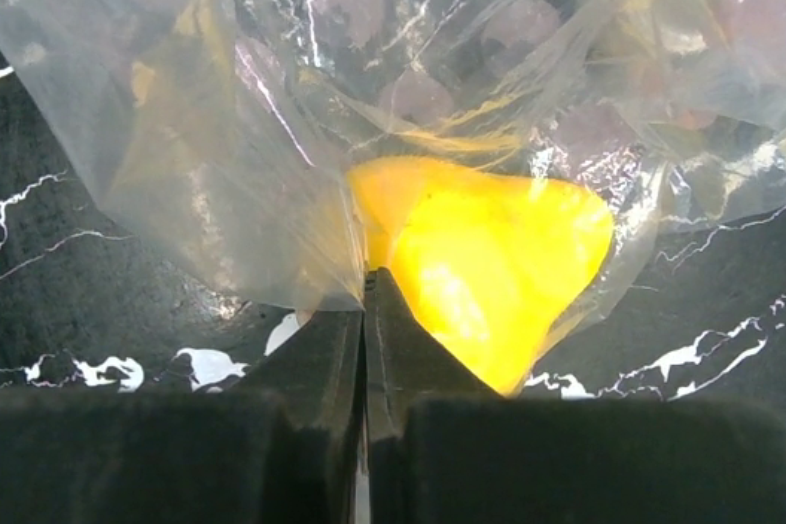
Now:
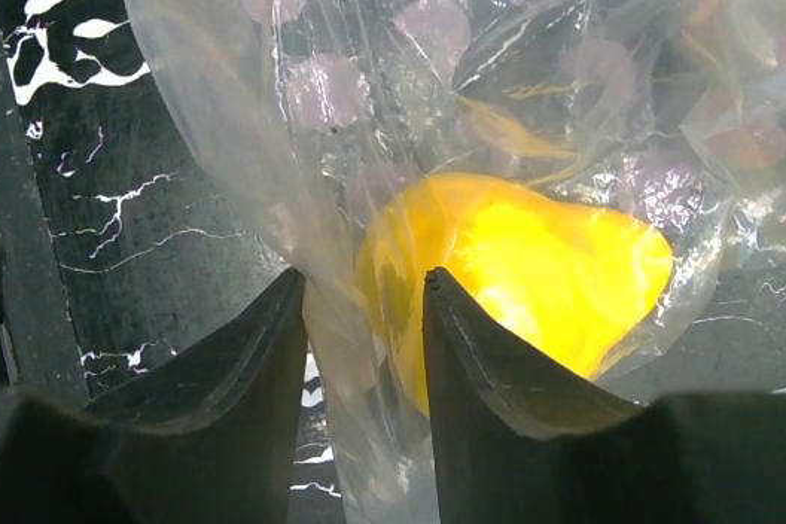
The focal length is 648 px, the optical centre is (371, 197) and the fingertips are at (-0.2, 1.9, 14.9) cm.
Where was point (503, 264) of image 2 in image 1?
[444, 256]
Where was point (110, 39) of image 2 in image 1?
out of view
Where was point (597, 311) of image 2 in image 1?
[540, 290]
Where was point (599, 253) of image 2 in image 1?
[539, 233]
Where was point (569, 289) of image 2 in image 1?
[511, 272]
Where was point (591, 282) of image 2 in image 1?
[533, 261]
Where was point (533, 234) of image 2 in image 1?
[474, 222]
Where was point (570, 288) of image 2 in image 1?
[512, 270]
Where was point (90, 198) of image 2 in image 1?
out of view
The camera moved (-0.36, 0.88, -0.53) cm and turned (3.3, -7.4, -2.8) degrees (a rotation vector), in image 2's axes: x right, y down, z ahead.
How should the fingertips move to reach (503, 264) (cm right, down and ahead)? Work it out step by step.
In image 1: (444, 256)
Lens distortion: small
Corrected for the turn = (444, 256) rotated by (-3.3, 7.4, 2.8) degrees = (527, 301)
Shift in y = 301 - 264 = 37 px
Pixels from centre = 301 - 197 = 104 px
Depth = (focal length * move down - pixels from centre * move ahead) / shift = (648 * 0.88 - 104 * (-0.53)) / 37 = (570.24 - (-55.12)) / 37 = 625.36 / 37 = 16.9 cm
Right of the camera = (x - centre x) * depth / focal length = (503 - 371) * 16.9 / 648 = 3.4 cm
Down from the camera = (y - centre y) * depth / focal length = (264 - 197) * 16.9 / 648 = 1.7 cm
From the fingertips = (right, down, depth) - fingertips = (3.4, 1.7, 16.9) - (-0.2, 1.9, 14.9) = (3.6, -0.2, 2.0) cm
Would the fingertips close on that exact spot? maybe
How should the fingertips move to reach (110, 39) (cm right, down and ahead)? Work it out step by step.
In image 1: out of view, so can't triangulate
Depth: about 22.8 cm
Right of the camera = (x - centre x) * depth / focal length = (110 - 371) * 22.8 / 648 = -9.2 cm
Down from the camera = (y - centre y) * depth / focal length = (39 - 197) * 22.8 / 648 = -5.6 cm
From the fingertips = (right, down, depth) - fingertips = (-9.2, -5.6, 22.8) - (-0.2, 1.9, 14.9) = (-9.0, -7.5, 7.9) cm
Would the fingertips close on that exact spot? no
